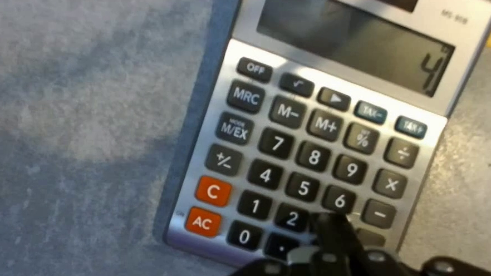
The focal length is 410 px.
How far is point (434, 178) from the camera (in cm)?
19.9
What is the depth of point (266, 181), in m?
0.177
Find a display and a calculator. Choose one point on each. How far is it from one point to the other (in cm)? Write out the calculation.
Display: at (308, 20), depth ≈ 17.1 cm
Calculator: at (347, 64), depth ≈ 17.6 cm
Difference across the image ≈ 2.5 cm
Depth difference = 17.6 - 17.1 = 0.5 cm
Straight-line distance = sqrt(difference across the image^2 + depth difference^2) = sqrt(2.5^2 + 0.5^2) = 2.5 cm
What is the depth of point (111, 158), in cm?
18.5
